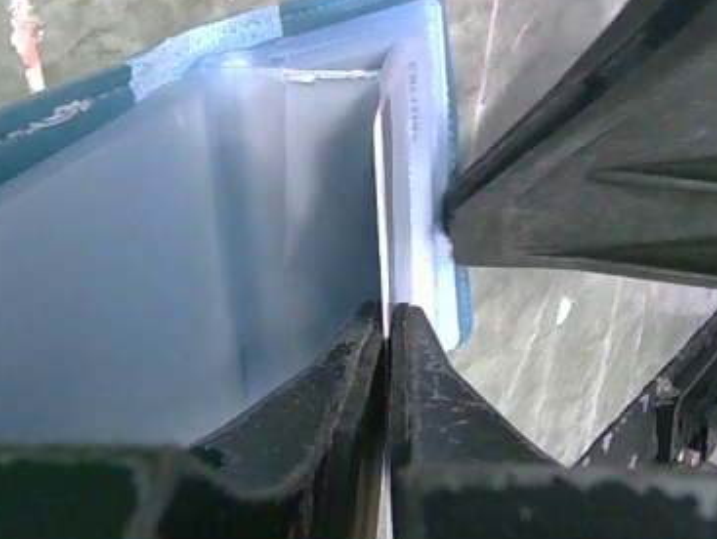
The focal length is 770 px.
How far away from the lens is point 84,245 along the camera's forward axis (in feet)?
0.40

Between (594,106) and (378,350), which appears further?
(594,106)

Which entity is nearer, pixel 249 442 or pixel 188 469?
pixel 188 469

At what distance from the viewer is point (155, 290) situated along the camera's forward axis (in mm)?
133

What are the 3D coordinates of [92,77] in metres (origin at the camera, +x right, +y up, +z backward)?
(-0.043, 0.031, -0.126)

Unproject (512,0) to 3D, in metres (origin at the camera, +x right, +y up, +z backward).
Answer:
(0.044, 0.077, -0.212)

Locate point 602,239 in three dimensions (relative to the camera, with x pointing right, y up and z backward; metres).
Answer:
(0.057, 0.007, -0.175)

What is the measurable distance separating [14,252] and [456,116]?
0.12 meters

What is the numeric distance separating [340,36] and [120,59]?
50 millimetres

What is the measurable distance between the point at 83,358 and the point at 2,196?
2.8 centimetres

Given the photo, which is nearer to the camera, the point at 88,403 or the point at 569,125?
the point at 88,403

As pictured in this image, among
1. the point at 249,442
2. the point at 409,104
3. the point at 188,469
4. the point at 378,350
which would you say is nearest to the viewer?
the point at 188,469

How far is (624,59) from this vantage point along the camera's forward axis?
0.17 metres

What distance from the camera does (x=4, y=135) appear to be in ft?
0.38

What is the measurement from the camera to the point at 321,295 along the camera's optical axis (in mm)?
161

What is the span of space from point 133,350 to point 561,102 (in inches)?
4.32

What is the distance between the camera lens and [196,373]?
5.61 inches

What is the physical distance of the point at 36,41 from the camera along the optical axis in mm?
119

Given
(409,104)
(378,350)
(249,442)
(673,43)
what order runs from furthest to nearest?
(409,104), (673,43), (378,350), (249,442)

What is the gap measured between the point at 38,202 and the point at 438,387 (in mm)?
66

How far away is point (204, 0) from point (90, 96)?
29 millimetres

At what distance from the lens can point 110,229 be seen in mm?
126

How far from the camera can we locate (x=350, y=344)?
12.1 cm
